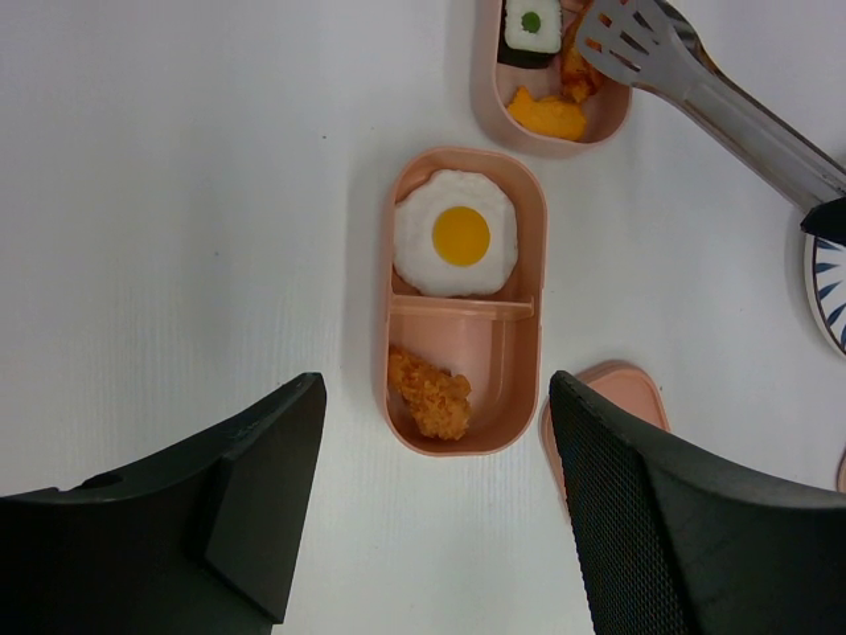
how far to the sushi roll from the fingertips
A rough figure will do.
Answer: My estimate: 29 centimetres.
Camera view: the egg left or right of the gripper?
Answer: The egg? right.
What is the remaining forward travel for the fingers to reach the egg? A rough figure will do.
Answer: Looks like 19 centimetres.
